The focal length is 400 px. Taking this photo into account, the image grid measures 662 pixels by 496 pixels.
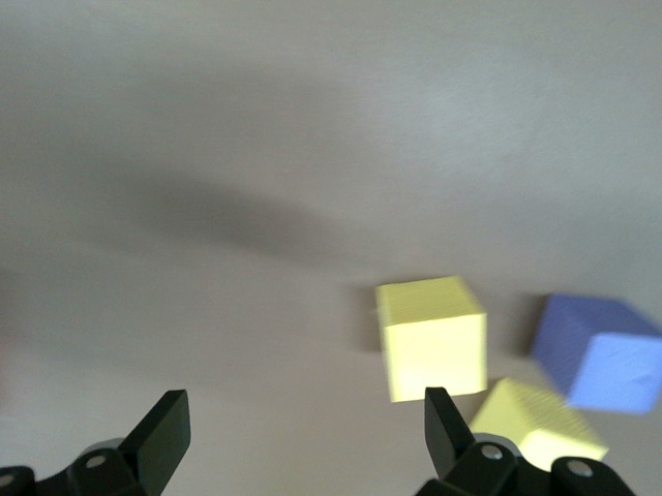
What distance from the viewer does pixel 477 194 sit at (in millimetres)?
287

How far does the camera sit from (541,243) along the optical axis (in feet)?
0.985

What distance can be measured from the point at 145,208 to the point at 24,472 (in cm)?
22.1

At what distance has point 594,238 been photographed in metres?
0.298

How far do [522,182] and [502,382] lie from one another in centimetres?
17.6

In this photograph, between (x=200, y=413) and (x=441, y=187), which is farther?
(x=200, y=413)

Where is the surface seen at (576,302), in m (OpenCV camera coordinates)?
(0.187, 0.040, 0.305)

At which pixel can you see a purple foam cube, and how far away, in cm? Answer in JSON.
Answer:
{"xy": [601, 351], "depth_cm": 27.1}

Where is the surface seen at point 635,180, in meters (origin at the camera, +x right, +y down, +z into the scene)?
(0.215, -0.049, 0.282)

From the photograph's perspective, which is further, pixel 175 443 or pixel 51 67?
pixel 51 67

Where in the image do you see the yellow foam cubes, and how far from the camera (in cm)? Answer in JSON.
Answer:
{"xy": [431, 337], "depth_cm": 26.2}

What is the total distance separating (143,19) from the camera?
0.249 meters

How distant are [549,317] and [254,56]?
0.957 feet

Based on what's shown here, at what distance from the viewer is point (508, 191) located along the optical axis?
28.6cm

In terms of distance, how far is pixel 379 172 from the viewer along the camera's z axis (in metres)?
0.282

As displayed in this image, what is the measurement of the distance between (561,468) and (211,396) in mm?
311

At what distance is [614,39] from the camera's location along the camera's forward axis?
250 mm

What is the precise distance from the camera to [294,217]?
294 millimetres

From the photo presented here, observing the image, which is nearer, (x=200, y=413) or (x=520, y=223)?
(x=520, y=223)
